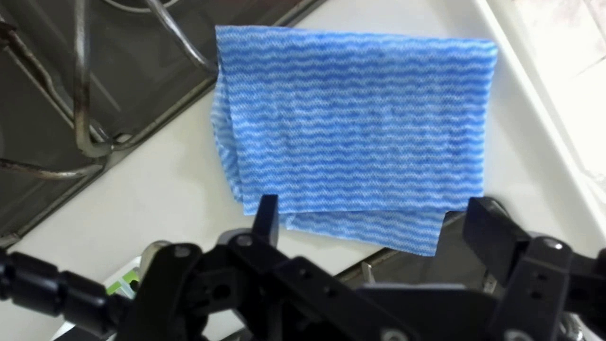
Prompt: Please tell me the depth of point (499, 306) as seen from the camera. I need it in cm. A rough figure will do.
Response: 8 cm

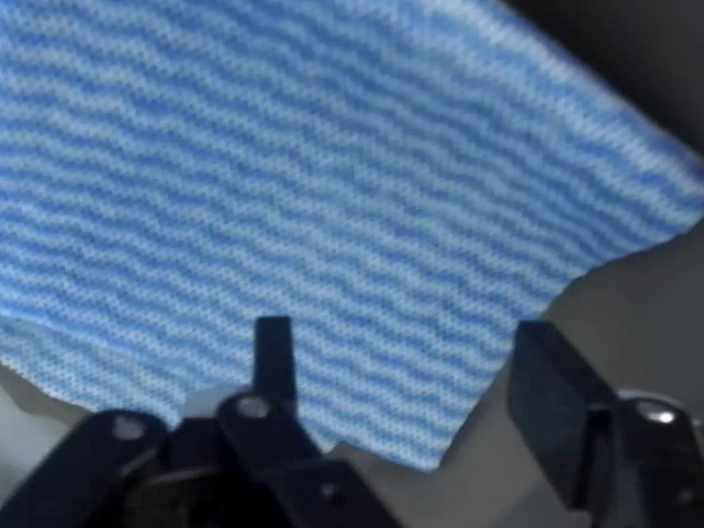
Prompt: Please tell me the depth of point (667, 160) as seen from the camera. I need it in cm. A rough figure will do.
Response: 17 cm

